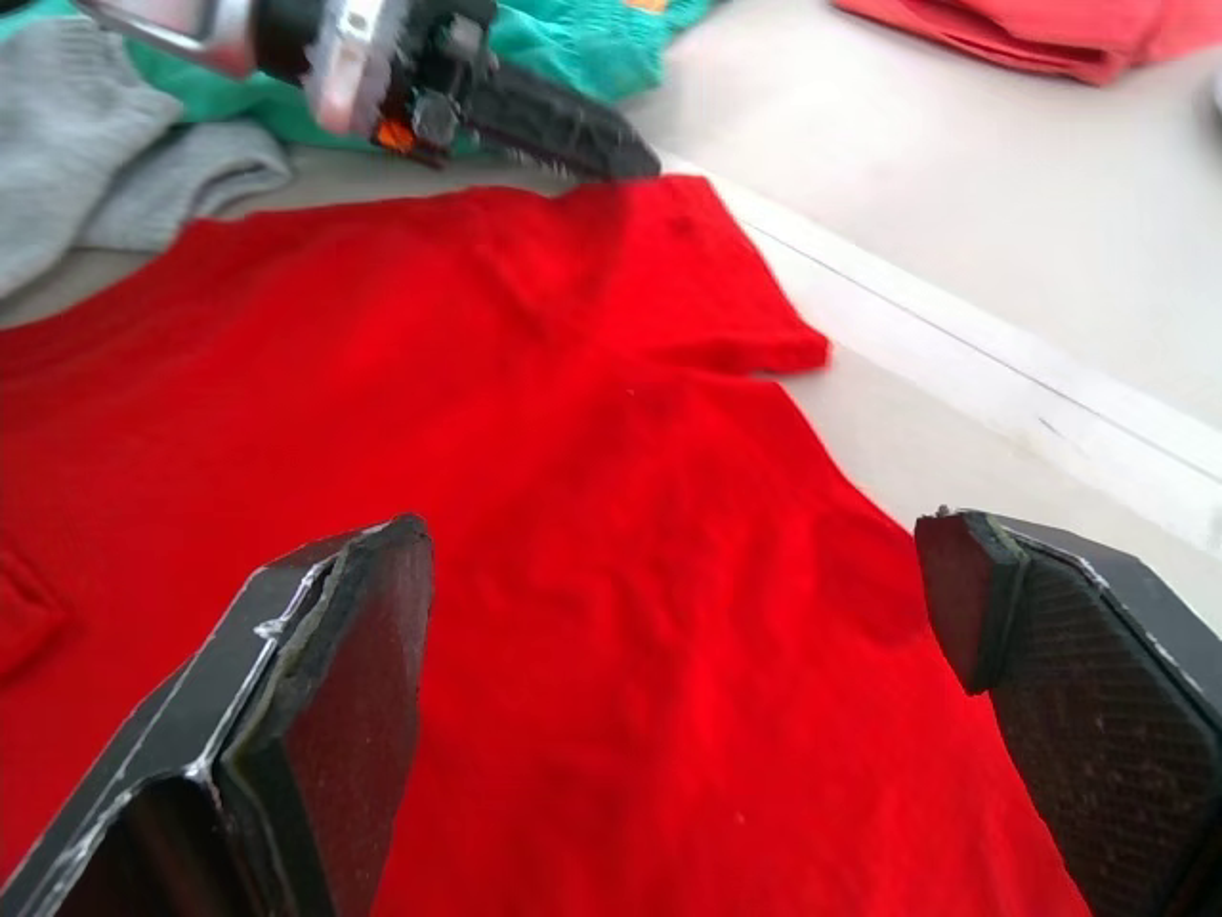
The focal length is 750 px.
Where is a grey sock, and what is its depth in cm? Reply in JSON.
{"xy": [205, 167], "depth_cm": 28.1}
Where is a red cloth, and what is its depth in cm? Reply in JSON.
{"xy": [694, 707], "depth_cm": 16.3}
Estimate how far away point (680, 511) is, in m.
0.198
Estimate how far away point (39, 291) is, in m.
0.258
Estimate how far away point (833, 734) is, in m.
0.160
